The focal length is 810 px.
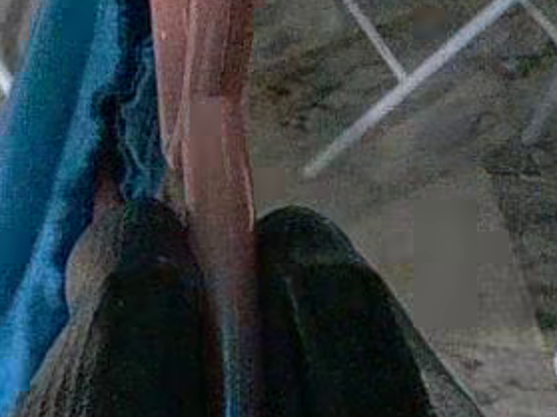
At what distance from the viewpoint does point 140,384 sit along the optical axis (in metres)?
0.060

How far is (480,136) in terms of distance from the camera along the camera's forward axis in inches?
51.39

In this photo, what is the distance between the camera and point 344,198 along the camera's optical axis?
3.724ft

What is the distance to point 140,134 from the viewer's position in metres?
0.118

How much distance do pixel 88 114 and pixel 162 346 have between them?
6.7cm

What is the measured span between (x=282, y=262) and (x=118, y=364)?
0.067ft

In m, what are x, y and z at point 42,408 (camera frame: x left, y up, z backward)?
(0.019, -0.016, -0.062)

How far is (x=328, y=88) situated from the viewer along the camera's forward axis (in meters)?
1.276

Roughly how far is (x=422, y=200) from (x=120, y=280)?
1129 millimetres

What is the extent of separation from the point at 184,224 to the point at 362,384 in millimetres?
27

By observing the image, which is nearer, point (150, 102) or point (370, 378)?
point (370, 378)

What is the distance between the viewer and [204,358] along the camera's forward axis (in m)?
0.072

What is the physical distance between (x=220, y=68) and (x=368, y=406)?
39 mm

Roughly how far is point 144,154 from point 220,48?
0.037 m

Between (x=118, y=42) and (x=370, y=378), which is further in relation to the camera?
(x=118, y=42)

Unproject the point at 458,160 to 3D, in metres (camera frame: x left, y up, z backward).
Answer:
(-0.263, 0.070, -1.257)

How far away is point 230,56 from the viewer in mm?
85

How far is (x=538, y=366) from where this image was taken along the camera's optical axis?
41.34 inches

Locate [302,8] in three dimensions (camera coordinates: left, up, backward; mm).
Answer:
(-36, 337, -1393)

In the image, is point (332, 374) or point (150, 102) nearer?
point (332, 374)

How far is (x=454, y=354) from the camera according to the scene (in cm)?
102.4
